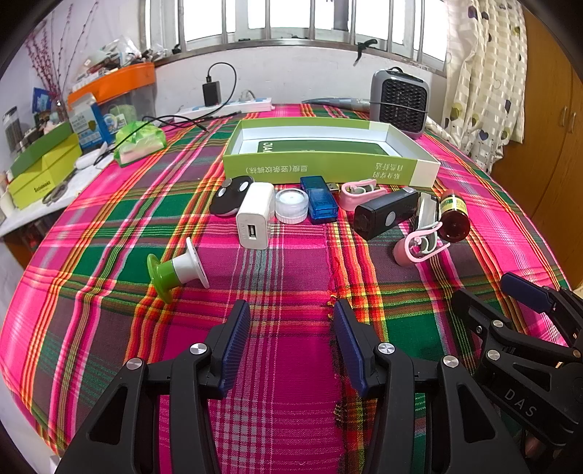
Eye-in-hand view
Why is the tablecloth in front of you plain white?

The tablecloth isn't plain white; it has colorful stripes, with a lot of pink and red.

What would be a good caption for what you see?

Small objects on a striped tablecloth

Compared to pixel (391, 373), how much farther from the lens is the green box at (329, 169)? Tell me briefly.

Estimated 146 millimetres.

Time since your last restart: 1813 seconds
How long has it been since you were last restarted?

It has been 1813 seconds since my last restart.

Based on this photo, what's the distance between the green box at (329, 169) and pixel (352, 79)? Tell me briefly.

About 630 millimetres apart.

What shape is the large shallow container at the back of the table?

It is rectangular.

